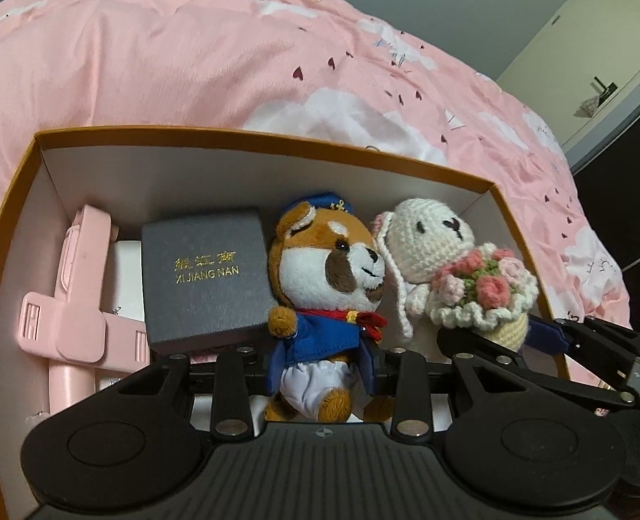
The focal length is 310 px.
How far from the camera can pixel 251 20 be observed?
0.230 meters

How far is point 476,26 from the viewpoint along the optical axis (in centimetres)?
140.9

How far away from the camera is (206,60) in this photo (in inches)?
7.54

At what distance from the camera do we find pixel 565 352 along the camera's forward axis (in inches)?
4.94

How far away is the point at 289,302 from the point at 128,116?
0.175m

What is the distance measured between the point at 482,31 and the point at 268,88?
219.8 centimetres

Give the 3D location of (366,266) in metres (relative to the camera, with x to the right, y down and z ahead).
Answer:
(0.022, 0.003, 0.147)

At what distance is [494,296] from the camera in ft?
0.417

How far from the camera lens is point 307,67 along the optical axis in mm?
233

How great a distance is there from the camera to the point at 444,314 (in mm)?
145

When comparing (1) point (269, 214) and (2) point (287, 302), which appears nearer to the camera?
(2) point (287, 302)

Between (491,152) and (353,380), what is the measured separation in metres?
0.494

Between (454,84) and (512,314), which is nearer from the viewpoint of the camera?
(512,314)

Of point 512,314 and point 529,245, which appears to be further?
point 529,245

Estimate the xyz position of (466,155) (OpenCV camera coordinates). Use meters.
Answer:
(0.209, -0.150, 0.386)

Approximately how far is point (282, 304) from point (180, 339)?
0.056 m

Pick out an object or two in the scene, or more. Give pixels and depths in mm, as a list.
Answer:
- crocheted white bunny (438, 245): 160 mm
- dark grey gift box (206, 277): 153 mm
- pink clamp-like holder (74, 311): 107 mm
- orange-rimmed cardboard box (239, 137): 131 mm
- plush dog (330, 269): 139 mm

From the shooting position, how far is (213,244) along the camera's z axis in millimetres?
161
